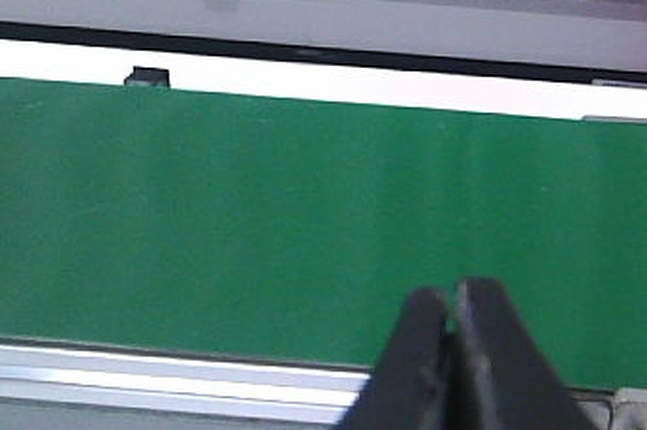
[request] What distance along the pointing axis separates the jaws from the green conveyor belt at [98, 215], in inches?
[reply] 7.0 in
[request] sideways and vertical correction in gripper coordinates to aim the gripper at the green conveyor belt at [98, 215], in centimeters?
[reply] left: 11.9 cm, down: 7.2 cm
